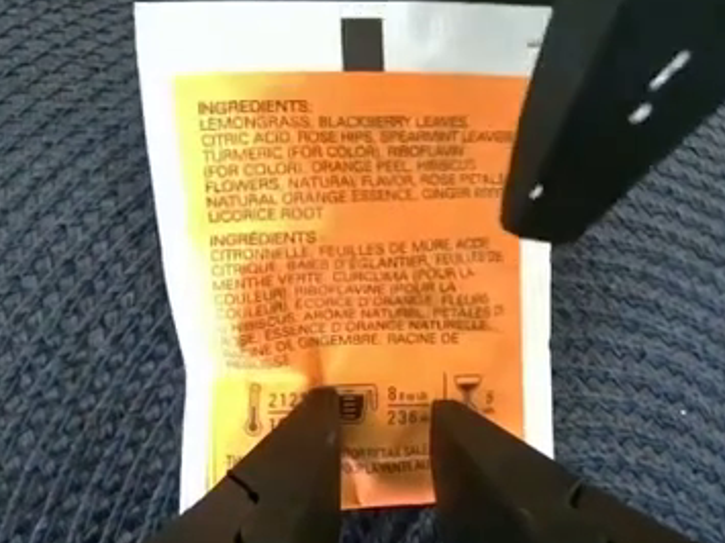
What depth would a depth sensor at the camera report for the orange-and-white paper tea sachet @ x=354, y=272? Roughly is fine.
Approx. 105 millimetres.
distance camera the surface at x=317, y=170
Roughly is fine.
Approx. 102 millimetres.
Tell me the distance from the viewpoint to the surface at x=286, y=196. Roughly is fine.
Approx. 102 millimetres.
How far away from the viewer does the surface at x=260, y=395 sit? Roughly is fine.
Approx. 106 millimetres.
how far away is the surface at x=172, y=66 from the camera in this shot
Roughly is fine.
Approx. 98 millimetres.
Report the depth value at the surface at x=119, y=399. Roughly is fine.
Approx. 108 millimetres.
Depth to the surface at x=211, y=182, please. Roughly is fine.
Approx. 100 millimetres.
Depth estimate for the surface at x=380, y=94, please. Roughly is fine.
Approx. 102 millimetres.
